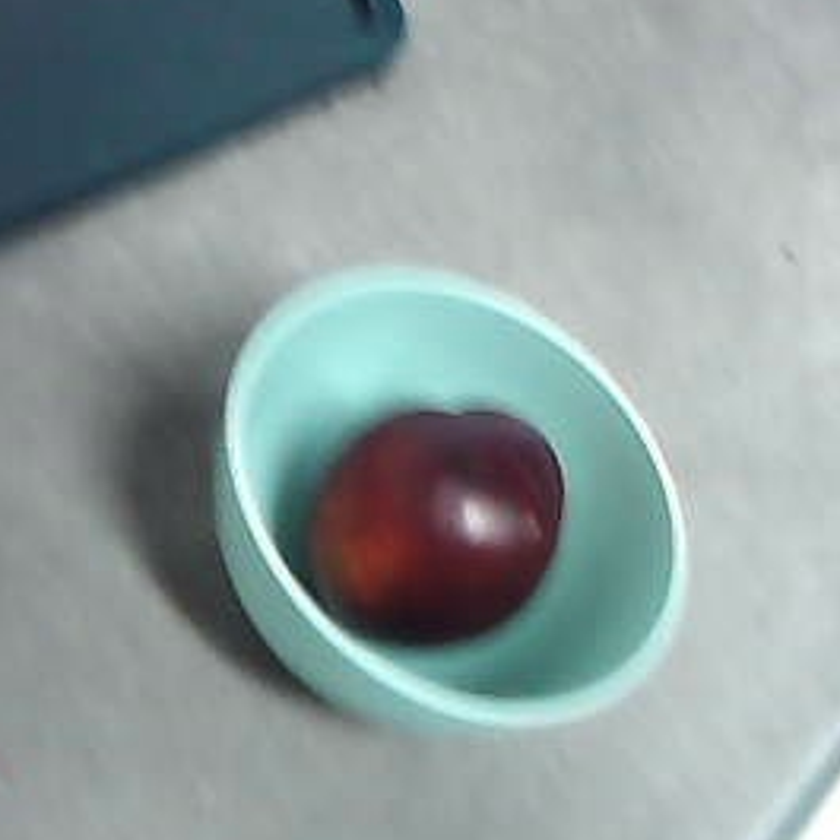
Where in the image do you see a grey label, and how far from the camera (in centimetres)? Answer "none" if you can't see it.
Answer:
none
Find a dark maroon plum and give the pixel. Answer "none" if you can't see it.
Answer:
x=435, y=524
